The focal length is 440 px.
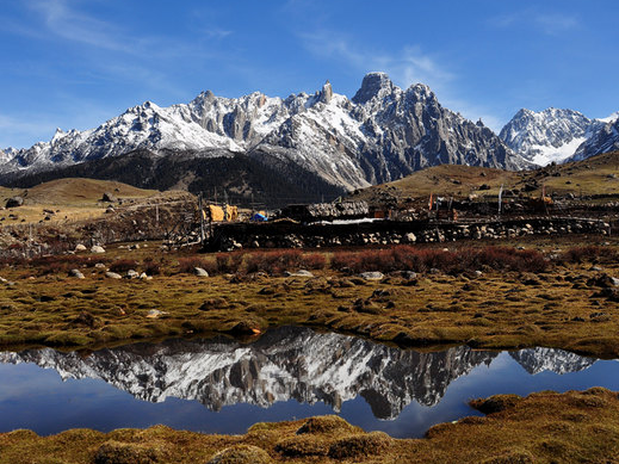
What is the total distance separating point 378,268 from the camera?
148 feet

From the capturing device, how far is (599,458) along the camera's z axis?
36.6ft

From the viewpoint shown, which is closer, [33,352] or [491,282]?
[33,352]

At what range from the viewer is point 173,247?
68225 mm

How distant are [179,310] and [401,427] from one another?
820 inches

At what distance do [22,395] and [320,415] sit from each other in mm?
13381

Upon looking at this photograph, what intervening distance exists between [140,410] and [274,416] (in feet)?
17.5

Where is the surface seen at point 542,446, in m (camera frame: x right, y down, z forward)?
(6.19, 5.72, 11.67)

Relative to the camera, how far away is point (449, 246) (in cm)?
5542

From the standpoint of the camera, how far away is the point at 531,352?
71.2ft

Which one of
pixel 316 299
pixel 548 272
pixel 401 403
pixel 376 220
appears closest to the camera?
pixel 401 403

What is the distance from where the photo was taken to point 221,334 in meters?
27.3

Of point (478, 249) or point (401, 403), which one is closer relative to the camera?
point (401, 403)

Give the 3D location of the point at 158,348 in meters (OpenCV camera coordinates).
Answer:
(-8.59, 6.64, 24.88)

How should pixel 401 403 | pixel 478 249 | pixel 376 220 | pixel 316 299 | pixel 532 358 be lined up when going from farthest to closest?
pixel 376 220 > pixel 478 249 > pixel 316 299 > pixel 532 358 > pixel 401 403

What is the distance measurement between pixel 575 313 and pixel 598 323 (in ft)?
7.26

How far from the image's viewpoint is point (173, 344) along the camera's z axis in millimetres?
25754

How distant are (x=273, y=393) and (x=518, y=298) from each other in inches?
782

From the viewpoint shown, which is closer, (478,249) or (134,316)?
(134,316)

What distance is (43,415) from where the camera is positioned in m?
16.7

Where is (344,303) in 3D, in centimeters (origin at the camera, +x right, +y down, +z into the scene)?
(251, 521, 3184)

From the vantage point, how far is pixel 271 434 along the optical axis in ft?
45.3

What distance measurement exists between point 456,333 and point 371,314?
6430mm
